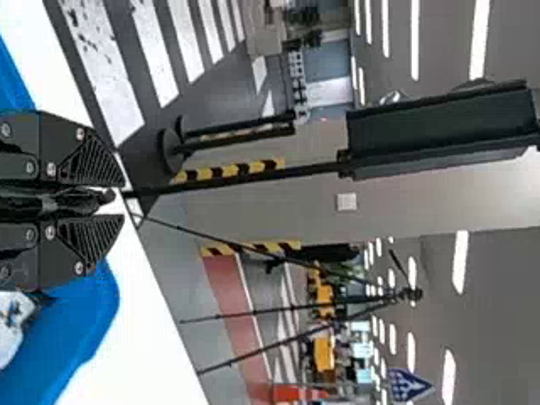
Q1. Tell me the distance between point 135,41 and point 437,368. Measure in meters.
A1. Approximately 6.843 m.

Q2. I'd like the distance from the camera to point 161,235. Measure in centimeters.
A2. It's about 235.2 cm away.

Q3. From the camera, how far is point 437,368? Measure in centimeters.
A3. About 648.4 cm from the camera.

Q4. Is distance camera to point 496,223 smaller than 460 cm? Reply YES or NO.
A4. YES

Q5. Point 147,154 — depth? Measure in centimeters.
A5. 223.4 cm.

